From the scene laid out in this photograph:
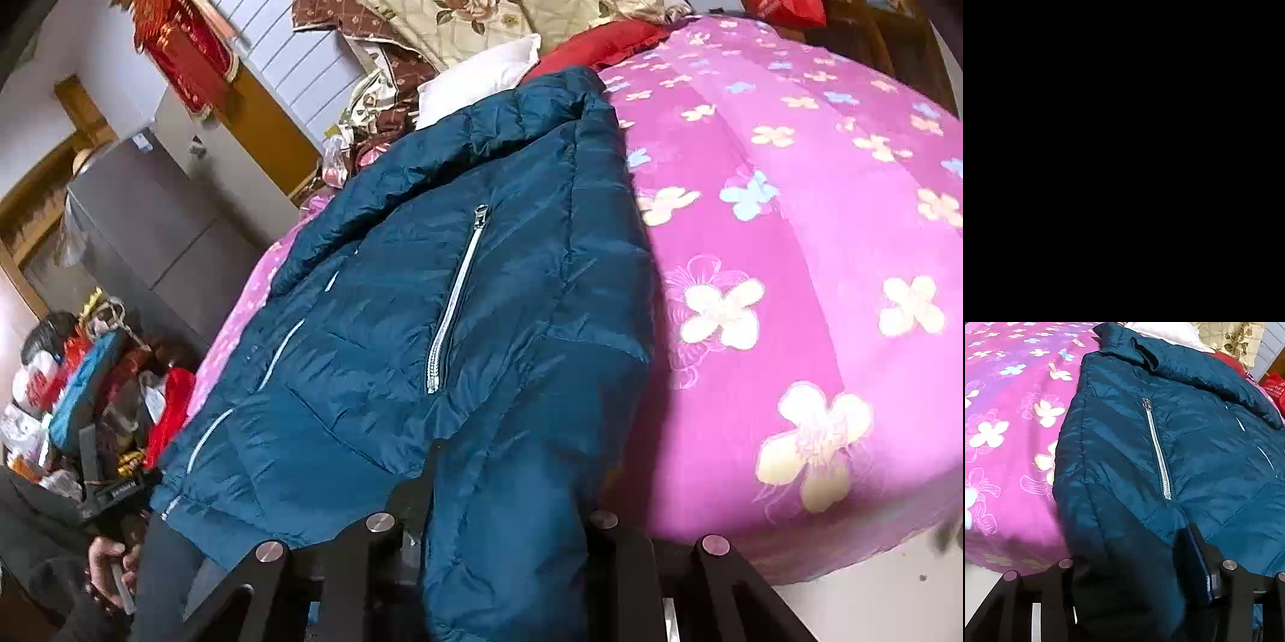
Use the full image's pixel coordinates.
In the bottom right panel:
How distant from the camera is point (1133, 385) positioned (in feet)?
0.730

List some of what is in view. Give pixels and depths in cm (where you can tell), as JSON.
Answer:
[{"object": "silver pocket zip", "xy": [1158, 452], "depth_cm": 16.4}, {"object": "pink flowered bedspread", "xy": [975, 417]}, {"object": "teal puffer jacket", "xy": [1196, 440], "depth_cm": 19.1}]

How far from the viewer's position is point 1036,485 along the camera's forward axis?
12.3 cm

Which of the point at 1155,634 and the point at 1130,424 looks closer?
the point at 1155,634

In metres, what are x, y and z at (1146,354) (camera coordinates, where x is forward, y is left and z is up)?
(0.265, -0.030, 0.205)

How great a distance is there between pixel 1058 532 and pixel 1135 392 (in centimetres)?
18.0

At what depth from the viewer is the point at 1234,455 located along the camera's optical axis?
0.622 feet

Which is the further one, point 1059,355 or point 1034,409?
point 1059,355

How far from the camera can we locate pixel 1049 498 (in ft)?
0.401

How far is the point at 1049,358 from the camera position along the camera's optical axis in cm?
24.4

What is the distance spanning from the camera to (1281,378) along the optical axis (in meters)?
0.998

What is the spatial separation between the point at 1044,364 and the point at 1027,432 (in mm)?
154

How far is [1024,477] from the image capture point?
0.123 meters

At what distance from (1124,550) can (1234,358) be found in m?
1.232

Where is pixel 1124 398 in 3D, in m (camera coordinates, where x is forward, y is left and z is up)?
(0.195, 0.002, 0.088)

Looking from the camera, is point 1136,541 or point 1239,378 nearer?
point 1136,541

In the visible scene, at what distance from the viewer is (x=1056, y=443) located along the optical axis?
0.506 ft

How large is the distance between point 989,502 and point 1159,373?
273mm
